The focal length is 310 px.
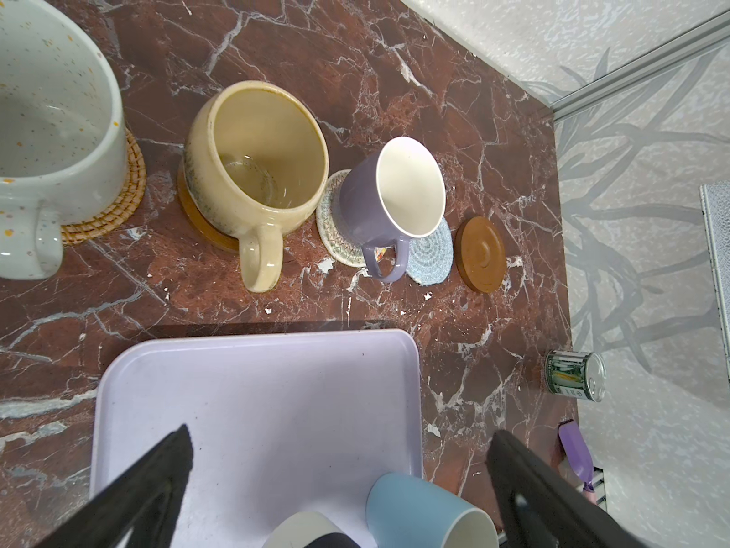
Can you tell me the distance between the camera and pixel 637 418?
0.628 m

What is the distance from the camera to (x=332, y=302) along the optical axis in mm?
329

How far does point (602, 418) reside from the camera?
667 millimetres

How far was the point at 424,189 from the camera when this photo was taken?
32.4 cm

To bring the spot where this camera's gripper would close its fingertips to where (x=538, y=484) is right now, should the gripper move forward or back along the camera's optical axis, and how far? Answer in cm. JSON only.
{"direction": "back", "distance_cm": 1.9}

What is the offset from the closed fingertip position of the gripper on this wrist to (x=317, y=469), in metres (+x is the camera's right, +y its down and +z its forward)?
(-0.039, 0.128, 0.201)

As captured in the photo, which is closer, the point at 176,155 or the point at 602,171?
the point at 176,155

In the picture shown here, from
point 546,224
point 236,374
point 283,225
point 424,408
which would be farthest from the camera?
point 546,224

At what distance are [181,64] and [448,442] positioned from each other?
0.492m

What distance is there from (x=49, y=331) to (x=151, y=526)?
20.0 cm

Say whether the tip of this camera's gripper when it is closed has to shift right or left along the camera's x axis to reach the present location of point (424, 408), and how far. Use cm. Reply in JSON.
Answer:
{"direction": "right", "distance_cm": 8.1}

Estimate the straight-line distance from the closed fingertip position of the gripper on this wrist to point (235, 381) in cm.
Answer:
19.8

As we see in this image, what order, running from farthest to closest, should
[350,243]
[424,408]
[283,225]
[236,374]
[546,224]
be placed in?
[546,224]
[424,408]
[350,243]
[236,374]
[283,225]

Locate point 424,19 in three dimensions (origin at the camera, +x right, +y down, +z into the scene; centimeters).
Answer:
(8.8, -36.1, 47.4)

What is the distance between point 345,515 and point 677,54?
0.881 metres

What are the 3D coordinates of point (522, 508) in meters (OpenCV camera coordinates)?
(0.041, 0.058, 0.085)

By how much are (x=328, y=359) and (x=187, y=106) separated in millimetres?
258

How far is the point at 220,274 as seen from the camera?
0.263 meters

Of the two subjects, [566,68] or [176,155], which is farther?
[566,68]

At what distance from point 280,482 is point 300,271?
183mm

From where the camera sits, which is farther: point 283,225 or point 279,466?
point 279,466

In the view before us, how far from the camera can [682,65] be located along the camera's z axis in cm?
61.4

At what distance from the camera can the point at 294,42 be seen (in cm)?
33.3

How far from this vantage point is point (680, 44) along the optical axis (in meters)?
0.595

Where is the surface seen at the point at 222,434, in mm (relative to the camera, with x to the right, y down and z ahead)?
(-120, 126, 248)

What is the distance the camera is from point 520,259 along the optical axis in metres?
0.567

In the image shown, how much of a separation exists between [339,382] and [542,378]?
42.3 centimetres
